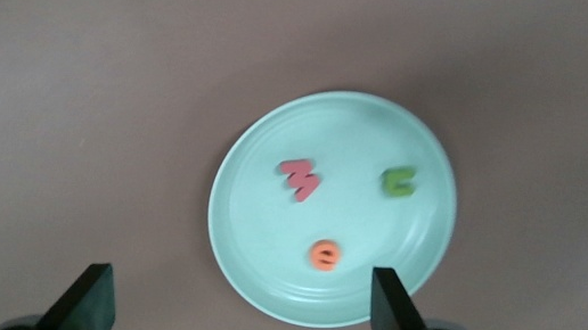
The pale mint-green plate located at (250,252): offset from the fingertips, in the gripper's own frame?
0.8 cm left, 7.6 cm down and 19.5 cm forward

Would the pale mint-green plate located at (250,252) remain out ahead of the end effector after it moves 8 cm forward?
Yes

